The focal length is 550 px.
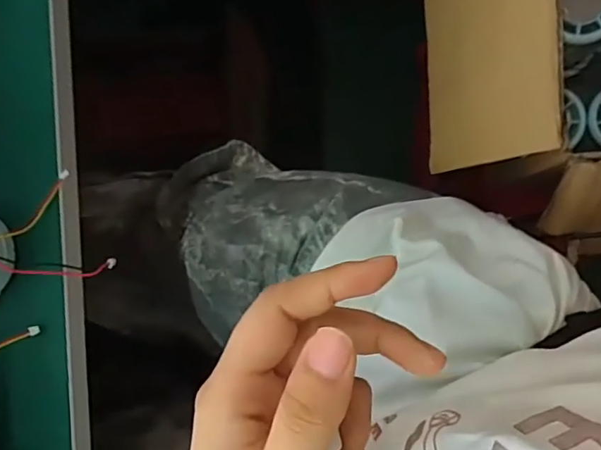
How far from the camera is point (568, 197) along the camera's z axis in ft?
1.250

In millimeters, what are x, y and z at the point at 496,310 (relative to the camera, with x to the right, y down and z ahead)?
(120, 54, 333)

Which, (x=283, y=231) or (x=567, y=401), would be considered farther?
(x=283, y=231)

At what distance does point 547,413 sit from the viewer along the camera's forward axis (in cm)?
22.3

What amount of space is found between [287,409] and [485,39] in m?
0.331

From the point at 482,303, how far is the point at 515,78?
0.157 metres

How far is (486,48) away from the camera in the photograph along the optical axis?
40.2 cm

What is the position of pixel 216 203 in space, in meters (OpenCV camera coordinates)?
(-0.066, -0.015, 0.437)

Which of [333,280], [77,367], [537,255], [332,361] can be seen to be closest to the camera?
[332,361]

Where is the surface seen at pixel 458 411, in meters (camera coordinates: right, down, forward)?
(0.076, 0.090, 0.254)

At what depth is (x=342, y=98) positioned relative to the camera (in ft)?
3.410

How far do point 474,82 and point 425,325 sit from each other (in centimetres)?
18.8

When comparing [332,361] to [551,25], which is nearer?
[332,361]

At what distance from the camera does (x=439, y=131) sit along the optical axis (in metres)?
0.435

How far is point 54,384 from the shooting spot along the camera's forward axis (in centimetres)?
28.2

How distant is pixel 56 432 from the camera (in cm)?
27.9

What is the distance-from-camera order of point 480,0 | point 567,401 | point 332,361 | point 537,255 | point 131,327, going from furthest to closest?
point 131,327 > point 480,0 > point 537,255 > point 567,401 > point 332,361

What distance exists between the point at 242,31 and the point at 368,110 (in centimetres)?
27.0

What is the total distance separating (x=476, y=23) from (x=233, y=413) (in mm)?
344

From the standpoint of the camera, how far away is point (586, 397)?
0.227 meters

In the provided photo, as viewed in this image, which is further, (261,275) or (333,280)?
(261,275)

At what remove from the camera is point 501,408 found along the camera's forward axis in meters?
0.238

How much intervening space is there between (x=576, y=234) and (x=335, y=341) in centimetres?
31.5
